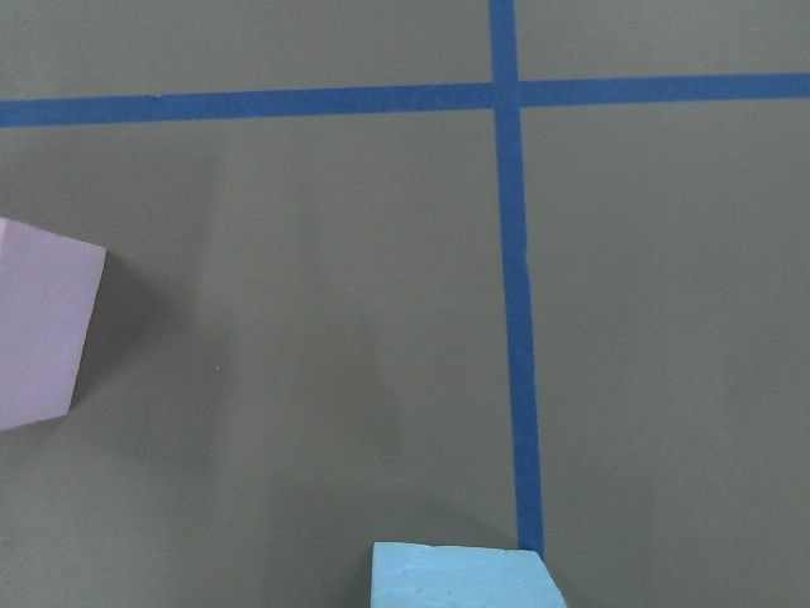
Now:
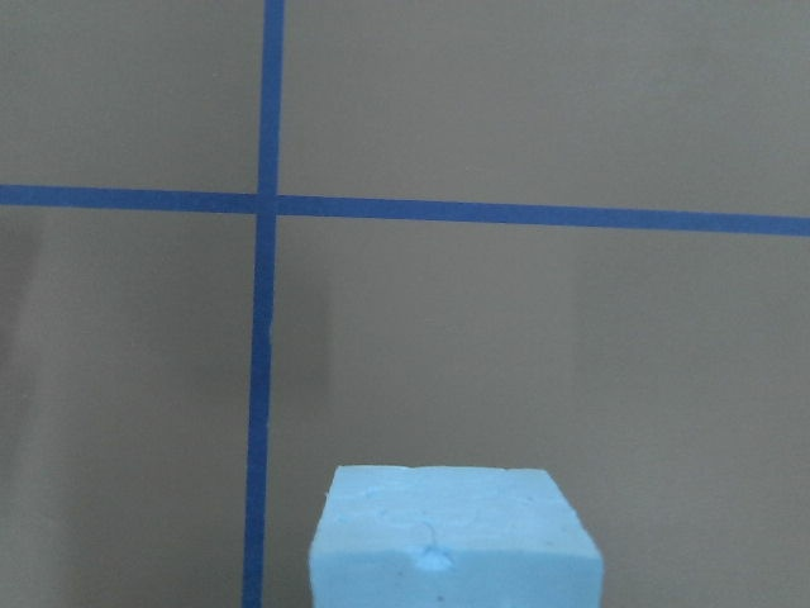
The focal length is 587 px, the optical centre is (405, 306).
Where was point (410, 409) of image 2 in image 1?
[711, 346]
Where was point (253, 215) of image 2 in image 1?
[491, 110]
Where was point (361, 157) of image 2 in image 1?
[620, 26]
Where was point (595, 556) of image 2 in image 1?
out of view
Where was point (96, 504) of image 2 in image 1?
[323, 500]
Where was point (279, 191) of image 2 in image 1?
[520, 77]
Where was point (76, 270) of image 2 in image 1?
[273, 199]
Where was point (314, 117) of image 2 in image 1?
out of view
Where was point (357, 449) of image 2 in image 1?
[648, 402]
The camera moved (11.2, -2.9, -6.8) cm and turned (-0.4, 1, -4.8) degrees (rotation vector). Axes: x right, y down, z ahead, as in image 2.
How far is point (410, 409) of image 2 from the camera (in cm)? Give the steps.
Match in image 1: (711, 346)
Lens distortion: small
Corrected for the turn = (711, 346) rotated by (0.4, -1, 4.8) degrees = (694, 366)
Disparity in x = 694 - 410 = 284 px
Pixels from centre = 694 - 405 = 289 px
Depth = (focal length · move right - pixels from centre · move ahead) / disparity = (587 · 11.2 - 289 · (-6.8)) / 284 = (6574.4 - (-1965.2)) / 284 = 8539.6 / 284 = 30.1 cm
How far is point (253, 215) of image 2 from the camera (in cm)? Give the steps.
Match in image 1: (491, 110)
Lens distortion: small
Corrected for the turn = (491, 110) rotated by (0.4, -1, 4.8) degrees = (497, 113)
Disparity in x = 497 - 253 = 244 px
Pixels from centre = 497 - 405 = 92 px
Depth = (focal length · move right - pixels from centre · move ahead) / disparity = (587 · 11.2 - 92 · (-6.8)) / 244 = (6574.4 - (-625.6)) / 244 = 7200 / 244 = 29.5 cm
